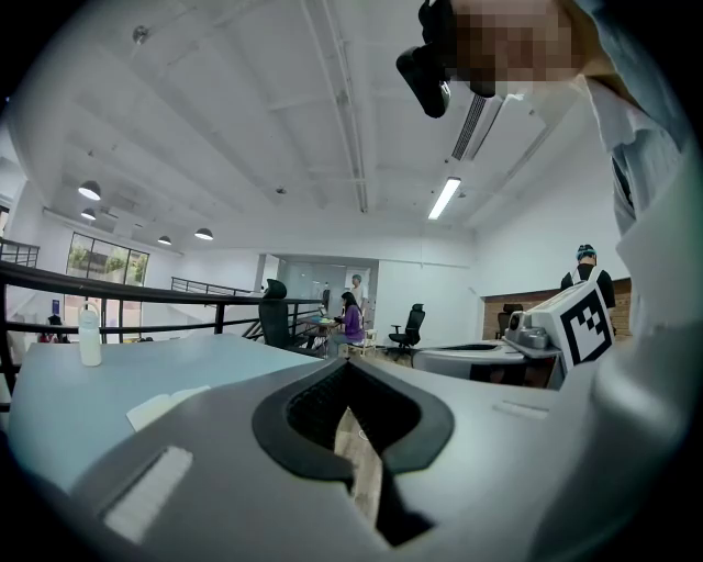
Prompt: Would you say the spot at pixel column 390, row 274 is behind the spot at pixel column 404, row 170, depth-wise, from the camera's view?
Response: Yes.

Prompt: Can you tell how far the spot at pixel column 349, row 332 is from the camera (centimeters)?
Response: 238 cm.

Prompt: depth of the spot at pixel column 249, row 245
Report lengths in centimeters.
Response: 452 cm.

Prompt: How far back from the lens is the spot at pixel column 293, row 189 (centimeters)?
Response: 371 cm.

